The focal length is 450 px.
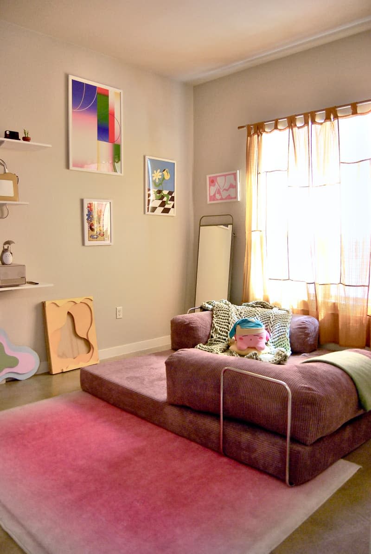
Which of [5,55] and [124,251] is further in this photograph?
[124,251]

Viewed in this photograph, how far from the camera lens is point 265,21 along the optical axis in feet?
11.6

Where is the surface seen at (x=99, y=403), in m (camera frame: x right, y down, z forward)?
(-0.61, 0.90, 3.20)

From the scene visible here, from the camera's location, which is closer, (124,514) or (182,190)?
(124,514)

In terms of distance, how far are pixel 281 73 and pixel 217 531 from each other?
3.89 meters

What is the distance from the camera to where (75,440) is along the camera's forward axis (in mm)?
2633

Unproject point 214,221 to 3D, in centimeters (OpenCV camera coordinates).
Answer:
(31, -61, 495)

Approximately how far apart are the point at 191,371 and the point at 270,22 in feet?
9.24

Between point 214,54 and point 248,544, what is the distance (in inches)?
156

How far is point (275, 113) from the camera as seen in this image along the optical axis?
4.30 metres

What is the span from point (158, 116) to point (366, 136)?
2168mm

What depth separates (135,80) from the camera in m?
4.50

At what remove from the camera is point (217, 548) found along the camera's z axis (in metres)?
1.70

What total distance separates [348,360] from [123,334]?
2.62m

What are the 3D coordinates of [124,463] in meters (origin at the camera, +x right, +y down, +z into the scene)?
(-0.32, 0.98, 2.35)

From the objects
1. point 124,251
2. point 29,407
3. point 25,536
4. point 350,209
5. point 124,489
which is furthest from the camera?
point 124,251

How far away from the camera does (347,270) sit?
373 centimetres

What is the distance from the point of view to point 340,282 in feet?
12.4

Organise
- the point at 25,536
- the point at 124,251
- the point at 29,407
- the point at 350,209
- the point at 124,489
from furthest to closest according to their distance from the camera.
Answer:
the point at 124,251, the point at 350,209, the point at 29,407, the point at 124,489, the point at 25,536

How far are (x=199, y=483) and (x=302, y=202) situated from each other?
8.84 ft

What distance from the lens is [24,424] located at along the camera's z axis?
286cm

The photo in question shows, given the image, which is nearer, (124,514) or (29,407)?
(124,514)

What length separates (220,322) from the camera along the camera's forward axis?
377cm
